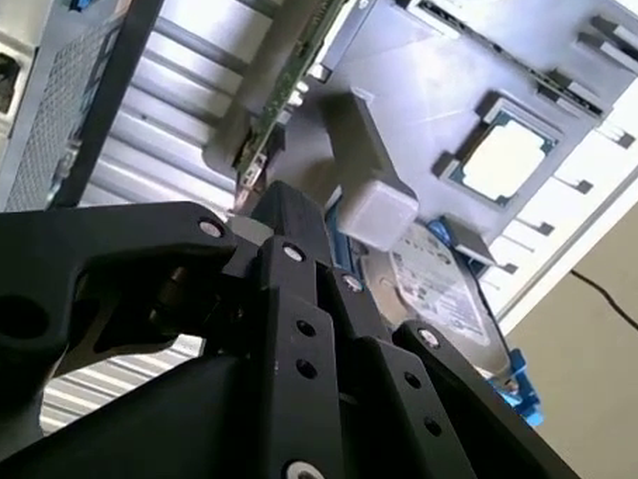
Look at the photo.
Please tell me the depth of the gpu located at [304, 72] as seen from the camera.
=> Approx. 27.4 cm.
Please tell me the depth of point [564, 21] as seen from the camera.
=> Approx. 34.2 cm.
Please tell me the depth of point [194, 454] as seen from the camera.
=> Approx. 6.8 cm.
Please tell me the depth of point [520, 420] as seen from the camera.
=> Approx. 10.5 cm.
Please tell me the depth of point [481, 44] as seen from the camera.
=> Approx. 34.5 cm.
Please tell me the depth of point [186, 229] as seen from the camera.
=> Approx. 10.9 cm.
